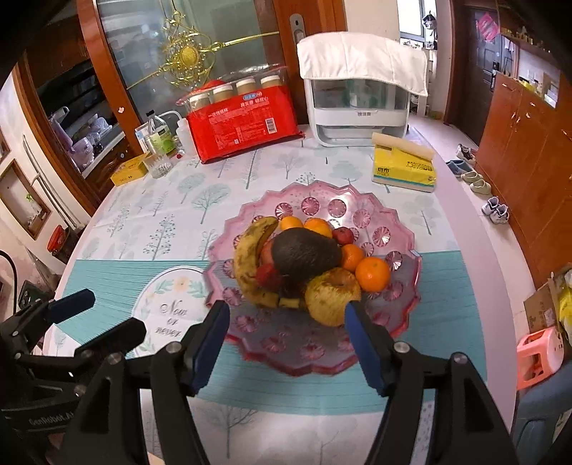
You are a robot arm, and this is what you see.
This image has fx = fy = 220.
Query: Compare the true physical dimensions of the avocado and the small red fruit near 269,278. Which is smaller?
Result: The small red fruit
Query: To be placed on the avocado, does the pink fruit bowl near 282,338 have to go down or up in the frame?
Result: Up
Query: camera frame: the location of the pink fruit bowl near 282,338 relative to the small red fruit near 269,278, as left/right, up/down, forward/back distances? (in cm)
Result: 1.6 cm right, 7.0 cm down, 1.1 cm back
